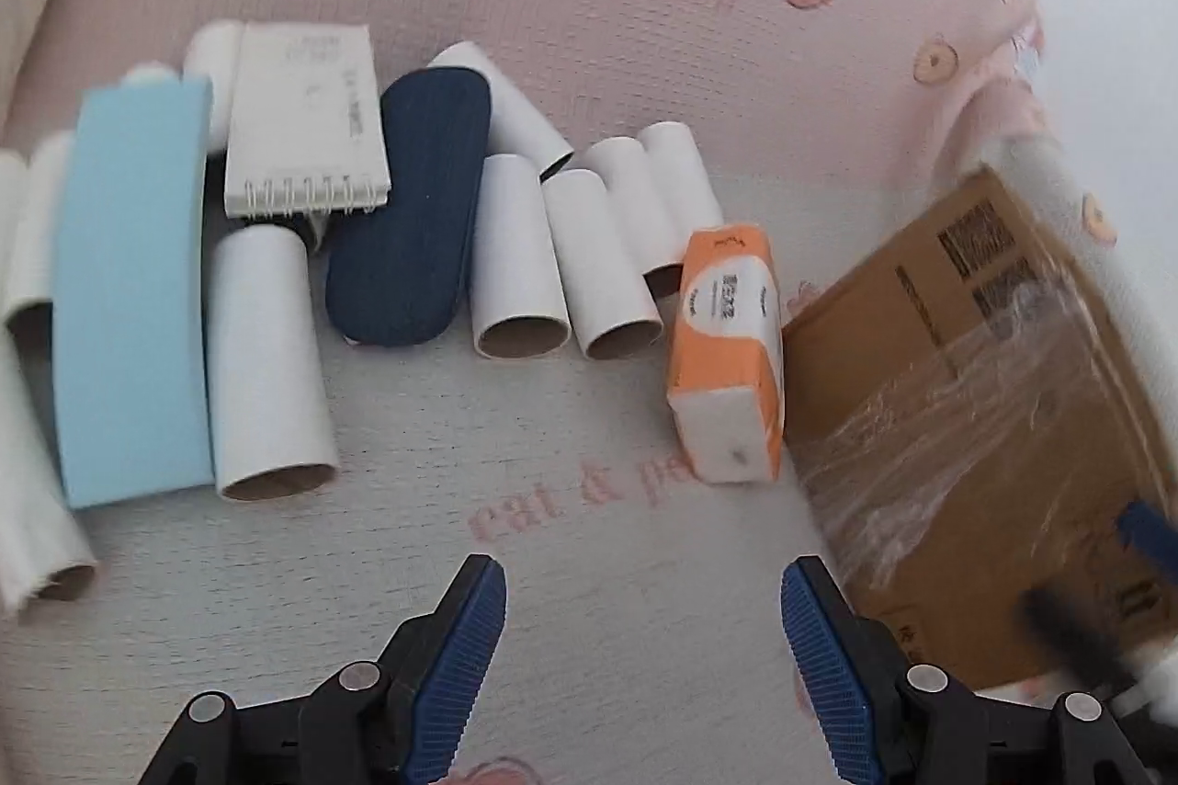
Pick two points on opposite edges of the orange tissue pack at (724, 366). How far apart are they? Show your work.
Real size ~ 13.1 cm
Endpoints: (716, 228), (731, 483)
Size in pixels = sqrt((731 - 716)**2 + (483 - 228)**2) = 255 px
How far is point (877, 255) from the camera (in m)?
0.277
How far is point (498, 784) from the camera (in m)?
0.174
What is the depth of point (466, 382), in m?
0.243
